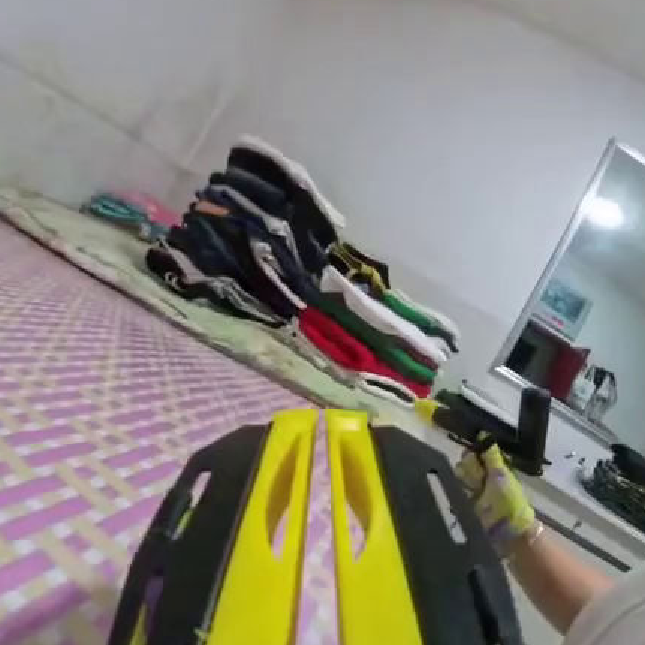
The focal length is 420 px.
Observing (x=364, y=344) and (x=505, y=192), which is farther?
(x=505, y=192)

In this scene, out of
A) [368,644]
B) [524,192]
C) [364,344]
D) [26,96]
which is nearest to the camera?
[368,644]

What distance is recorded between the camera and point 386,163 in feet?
6.76

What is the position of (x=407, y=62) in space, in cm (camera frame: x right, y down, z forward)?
(43.3, -141.1, 205.6)

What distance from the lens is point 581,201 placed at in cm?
186.2

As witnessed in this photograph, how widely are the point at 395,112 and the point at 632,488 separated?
2.05 metres

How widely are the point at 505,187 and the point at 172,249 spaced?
161.9cm

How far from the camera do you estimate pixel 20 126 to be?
1.40m

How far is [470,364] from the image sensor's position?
195.3 cm

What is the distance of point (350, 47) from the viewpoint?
2.12m

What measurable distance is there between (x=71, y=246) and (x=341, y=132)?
1549 mm

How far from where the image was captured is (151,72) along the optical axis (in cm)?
179.9

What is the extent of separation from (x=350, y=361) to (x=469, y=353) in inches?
48.98

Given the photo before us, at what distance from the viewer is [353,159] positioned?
6.879 feet

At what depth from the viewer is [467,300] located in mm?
1967

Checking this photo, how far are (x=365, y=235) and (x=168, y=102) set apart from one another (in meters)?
1.23

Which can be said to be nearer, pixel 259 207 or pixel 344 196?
pixel 259 207

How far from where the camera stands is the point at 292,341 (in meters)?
0.95

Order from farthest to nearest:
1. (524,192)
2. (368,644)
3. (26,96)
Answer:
(524,192), (26,96), (368,644)

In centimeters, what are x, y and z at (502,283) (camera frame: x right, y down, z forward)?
(85.3, -20.9, 193.7)

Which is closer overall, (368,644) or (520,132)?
(368,644)

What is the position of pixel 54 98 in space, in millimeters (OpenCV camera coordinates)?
(-1094, -985, 1466)

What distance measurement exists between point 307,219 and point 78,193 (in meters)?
1.36
